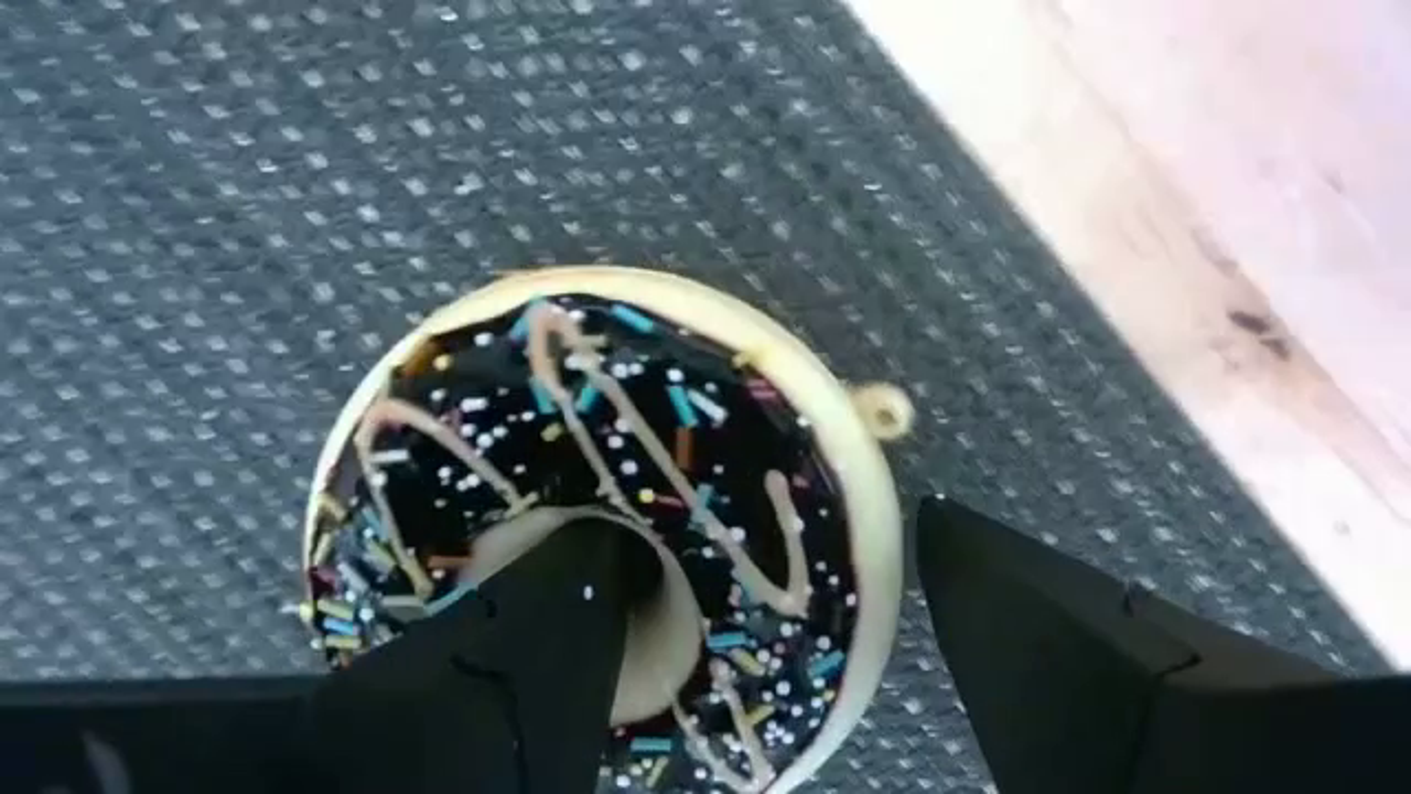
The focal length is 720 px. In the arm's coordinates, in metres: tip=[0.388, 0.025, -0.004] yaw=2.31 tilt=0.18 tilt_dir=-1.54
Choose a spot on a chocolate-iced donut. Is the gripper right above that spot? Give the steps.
Chocolate-iced donut: at (644, 448)
Going straight down, the gripper lands at: (778, 524)
Error right in the picture ≈ -0.014 m
Error up in the picture ≈ 0.020 m
Picture right, in the arm's axes = (cos(yaw), sin(yaw)) = (cos(2.31), sin(2.31)) = (-0.674, 0.739)
Picture up, in the arm's axes = (-sin(yaw), cos(yaw)) = (-0.739, -0.674)
Move = error right × picture right + error up × picture up = -0.014 × (-0.674, 0.739) + 0.020 × (-0.739, -0.674) = (-0.005, -0.024) m
Target = tip + move = (0.388, 0.025) + (-0.005, -0.024) = (0.383, 0.001) m
Distance to move = √((-0.005)² + (-0.024)²) = 0.025 m
Lined up (within 0.02 m)? 0.025 ≥ 0.02, so no
